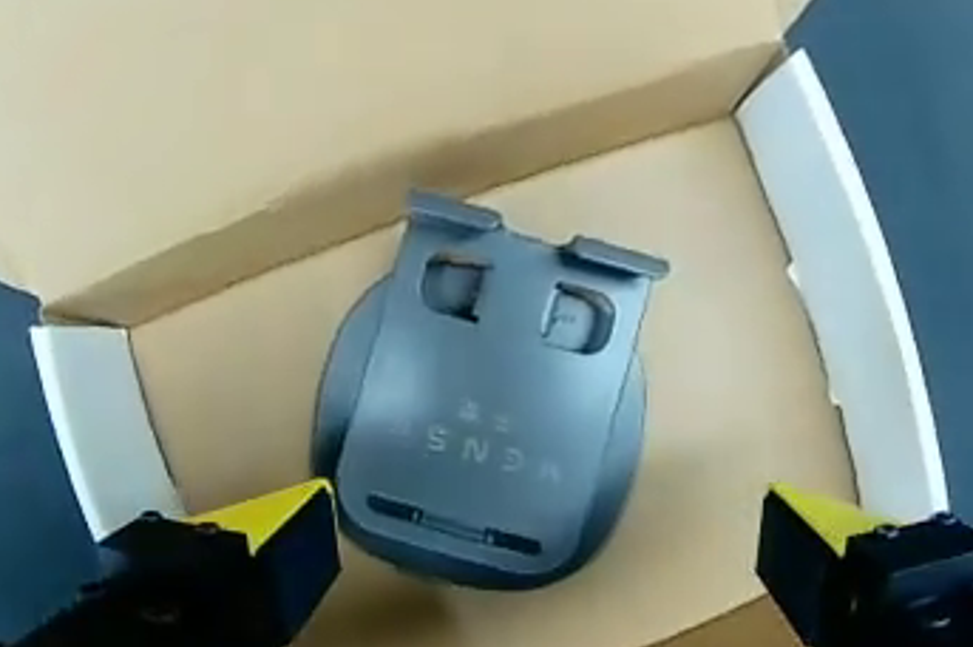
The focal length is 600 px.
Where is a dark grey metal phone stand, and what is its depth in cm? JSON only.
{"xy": [480, 418], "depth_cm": 12.5}
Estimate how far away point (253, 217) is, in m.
0.117
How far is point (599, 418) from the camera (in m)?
0.127
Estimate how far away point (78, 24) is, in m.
0.077
